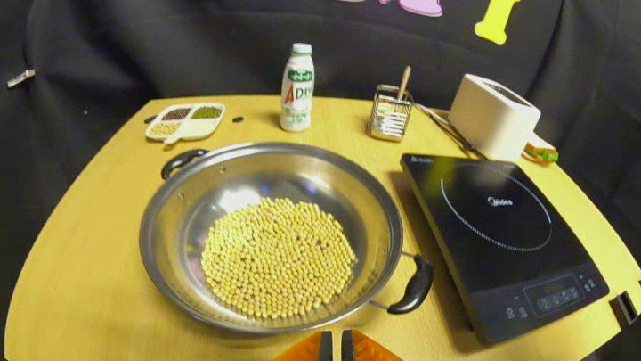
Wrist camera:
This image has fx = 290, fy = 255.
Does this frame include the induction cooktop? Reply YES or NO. YES
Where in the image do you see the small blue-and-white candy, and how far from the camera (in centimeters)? I don't see the small blue-and-white candy anywhere in the frame.
